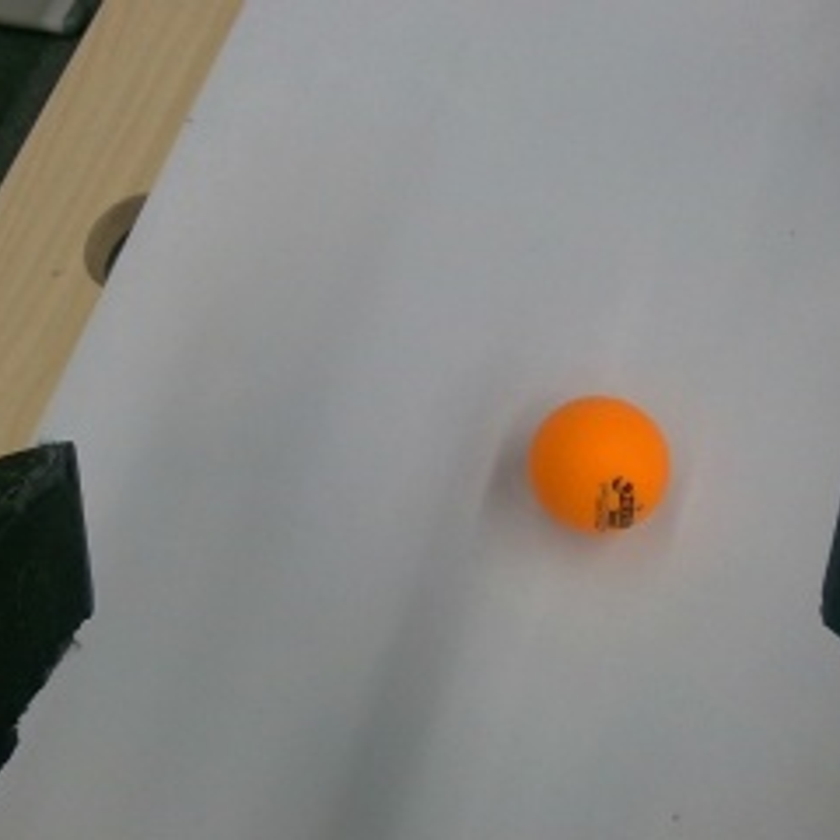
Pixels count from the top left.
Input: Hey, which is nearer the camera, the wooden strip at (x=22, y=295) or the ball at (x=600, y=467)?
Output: The ball.
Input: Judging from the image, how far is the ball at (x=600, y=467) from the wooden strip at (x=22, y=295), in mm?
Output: 267 mm.
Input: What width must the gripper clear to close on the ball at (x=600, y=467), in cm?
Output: 4.0 cm.
